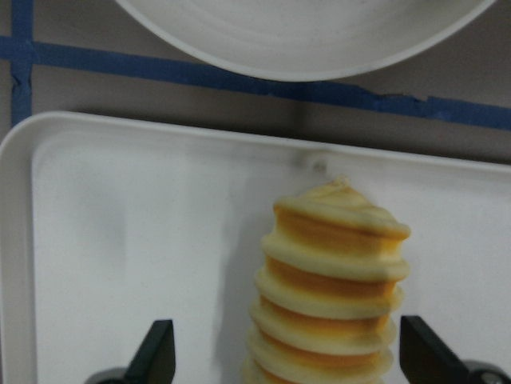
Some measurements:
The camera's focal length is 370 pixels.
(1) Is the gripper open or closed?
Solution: The gripper is open, with its two black fingers spread apart.
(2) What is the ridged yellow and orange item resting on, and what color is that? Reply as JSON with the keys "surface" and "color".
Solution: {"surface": "tray", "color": "white"}
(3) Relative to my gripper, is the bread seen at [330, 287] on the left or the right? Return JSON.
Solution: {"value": "right"}
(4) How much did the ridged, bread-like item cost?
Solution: I can't tell its price from the photo.
